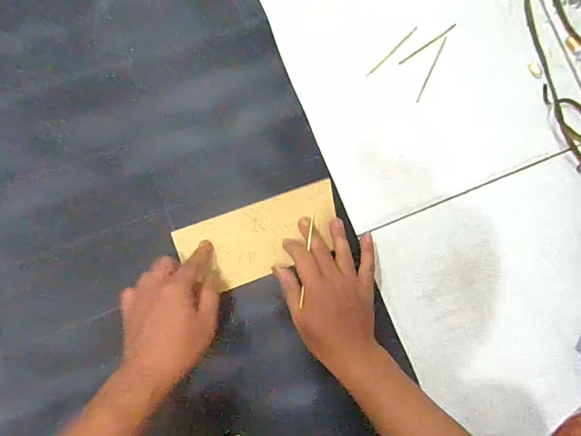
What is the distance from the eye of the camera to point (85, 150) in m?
0.50

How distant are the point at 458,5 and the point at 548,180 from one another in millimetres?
267

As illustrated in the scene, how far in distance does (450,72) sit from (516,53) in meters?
0.10

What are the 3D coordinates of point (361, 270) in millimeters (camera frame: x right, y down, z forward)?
(81, 60, 449)

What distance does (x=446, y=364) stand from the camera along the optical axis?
49.8 centimetres

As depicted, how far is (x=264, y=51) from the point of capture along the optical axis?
1.633 feet

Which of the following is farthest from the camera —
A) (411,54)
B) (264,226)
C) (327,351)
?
(411,54)

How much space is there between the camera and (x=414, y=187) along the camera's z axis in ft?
1.67

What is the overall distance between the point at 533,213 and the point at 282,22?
412mm

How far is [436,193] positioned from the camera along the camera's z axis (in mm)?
506

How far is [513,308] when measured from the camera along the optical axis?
513 millimetres

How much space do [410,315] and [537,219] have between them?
0.22 metres

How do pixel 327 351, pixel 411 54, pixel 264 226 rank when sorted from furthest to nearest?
pixel 411 54, pixel 264 226, pixel 327 351

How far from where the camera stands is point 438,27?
52.8 centimetres

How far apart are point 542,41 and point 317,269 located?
0.46 m

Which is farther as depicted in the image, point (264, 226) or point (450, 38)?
point (450, 38)

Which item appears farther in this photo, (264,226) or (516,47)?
(516,47)

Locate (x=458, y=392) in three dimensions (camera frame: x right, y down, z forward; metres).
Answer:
(0.210, 0.219, 0.494)

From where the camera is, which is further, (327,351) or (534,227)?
(534,227)

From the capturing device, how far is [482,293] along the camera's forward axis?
503 mm

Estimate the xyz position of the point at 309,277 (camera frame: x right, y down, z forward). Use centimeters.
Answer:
(2.1, 6.5, 43.2)

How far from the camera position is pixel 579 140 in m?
0.54

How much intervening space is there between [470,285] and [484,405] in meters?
0.15
